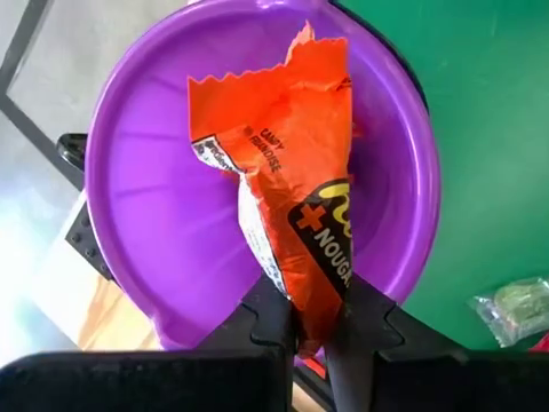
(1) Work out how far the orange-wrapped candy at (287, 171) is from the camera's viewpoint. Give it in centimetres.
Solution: 7.2
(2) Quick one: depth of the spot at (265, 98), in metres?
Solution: 0.078
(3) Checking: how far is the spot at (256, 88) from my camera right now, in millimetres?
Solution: 78
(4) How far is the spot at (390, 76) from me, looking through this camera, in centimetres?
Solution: 13.9
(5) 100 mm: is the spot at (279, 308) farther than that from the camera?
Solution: no
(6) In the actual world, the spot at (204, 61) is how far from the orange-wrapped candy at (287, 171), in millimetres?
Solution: 138
